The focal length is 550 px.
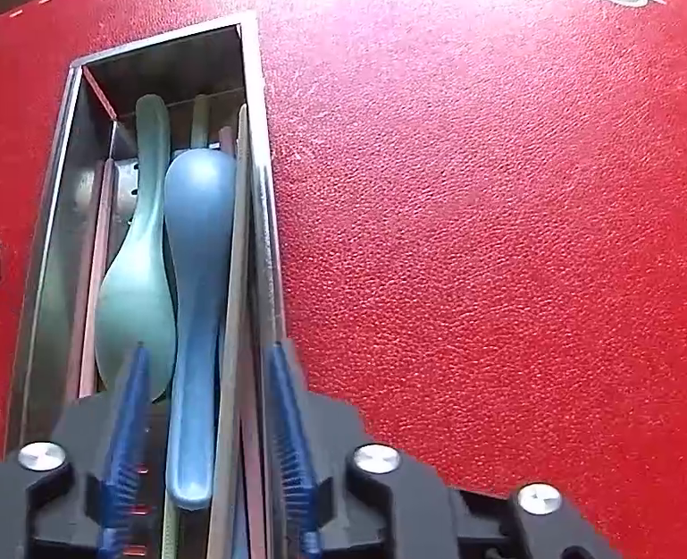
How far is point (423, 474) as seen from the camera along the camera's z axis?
84mm

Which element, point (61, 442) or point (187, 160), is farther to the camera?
point (187, 160)

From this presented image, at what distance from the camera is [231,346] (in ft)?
0.620

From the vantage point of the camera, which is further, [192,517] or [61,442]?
[192,517]

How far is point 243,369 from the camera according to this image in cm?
19.2

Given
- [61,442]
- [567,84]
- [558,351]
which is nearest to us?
[61,442]

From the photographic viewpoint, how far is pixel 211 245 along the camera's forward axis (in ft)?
0.667

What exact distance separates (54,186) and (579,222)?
220 mm

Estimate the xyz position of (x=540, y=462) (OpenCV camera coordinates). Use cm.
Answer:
(7.2, 6.5, 18.0)

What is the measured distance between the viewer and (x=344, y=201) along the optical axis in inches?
9.20

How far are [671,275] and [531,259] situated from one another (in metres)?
0.065

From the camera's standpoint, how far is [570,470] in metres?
0.177

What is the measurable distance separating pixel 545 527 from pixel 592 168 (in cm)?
19.5

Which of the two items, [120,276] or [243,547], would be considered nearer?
[243,547]

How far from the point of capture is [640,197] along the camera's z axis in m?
0.220

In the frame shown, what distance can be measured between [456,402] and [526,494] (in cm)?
11.5

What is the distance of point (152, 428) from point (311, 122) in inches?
6.10

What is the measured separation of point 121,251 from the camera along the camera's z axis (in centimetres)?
21.7

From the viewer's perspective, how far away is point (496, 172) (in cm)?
23.2

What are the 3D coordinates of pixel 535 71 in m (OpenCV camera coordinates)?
(0.103, -0.100, 0.255)

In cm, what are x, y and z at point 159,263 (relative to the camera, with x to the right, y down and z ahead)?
(-7.3, -0.6, 21.0)

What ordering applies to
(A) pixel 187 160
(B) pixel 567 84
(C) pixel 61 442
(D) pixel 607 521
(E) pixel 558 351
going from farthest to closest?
(B) pixel 567 84 → (A) pixel 187 160 → (E) pixel 558 351 → (D) pixel 607 521 → (C) pixel 61 442

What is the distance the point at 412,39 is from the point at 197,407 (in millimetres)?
211
